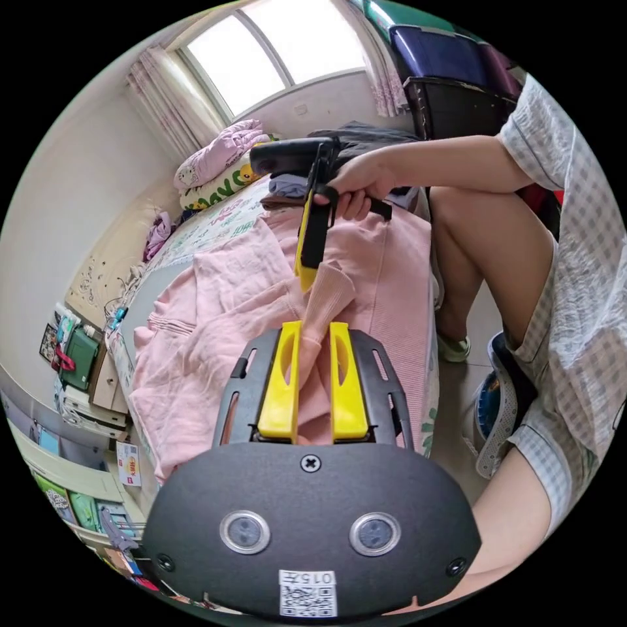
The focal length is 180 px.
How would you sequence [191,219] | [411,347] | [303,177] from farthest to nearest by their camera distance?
[191,219]
[303,177]
[411,347]

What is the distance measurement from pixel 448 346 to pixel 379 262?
528 mm

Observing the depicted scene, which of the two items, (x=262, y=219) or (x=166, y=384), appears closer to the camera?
(x=166, y=384)

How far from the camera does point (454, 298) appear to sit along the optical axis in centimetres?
41.3

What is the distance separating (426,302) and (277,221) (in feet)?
1.314

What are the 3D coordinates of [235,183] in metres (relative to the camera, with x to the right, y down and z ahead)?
(-0.586, -0.959, 1.025)

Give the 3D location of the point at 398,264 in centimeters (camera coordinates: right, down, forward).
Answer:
(11.6, -7.7, 24.3)

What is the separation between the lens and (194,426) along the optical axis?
23.4 centimetres

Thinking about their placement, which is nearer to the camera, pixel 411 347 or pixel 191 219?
pixel 411 347

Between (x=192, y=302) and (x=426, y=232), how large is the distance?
21.58 inches

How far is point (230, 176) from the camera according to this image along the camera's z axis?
3.222 ft

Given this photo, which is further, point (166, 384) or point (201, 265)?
point (201, 265)

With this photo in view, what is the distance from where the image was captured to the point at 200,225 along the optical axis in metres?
0.968

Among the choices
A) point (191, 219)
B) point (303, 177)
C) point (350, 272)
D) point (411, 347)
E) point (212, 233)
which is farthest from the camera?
point (191, 219)

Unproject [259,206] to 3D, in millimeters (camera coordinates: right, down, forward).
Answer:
(-229, -441, 628)

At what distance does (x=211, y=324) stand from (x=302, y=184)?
0.388m

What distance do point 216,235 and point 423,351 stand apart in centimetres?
83.3

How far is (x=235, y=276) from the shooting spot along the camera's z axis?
384 mm

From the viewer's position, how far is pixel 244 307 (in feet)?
0.990

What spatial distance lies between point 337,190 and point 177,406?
44.0 centimetres

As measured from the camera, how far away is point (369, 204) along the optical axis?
0.719 feet

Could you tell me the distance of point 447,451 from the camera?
1.451 ft

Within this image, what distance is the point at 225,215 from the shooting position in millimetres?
798
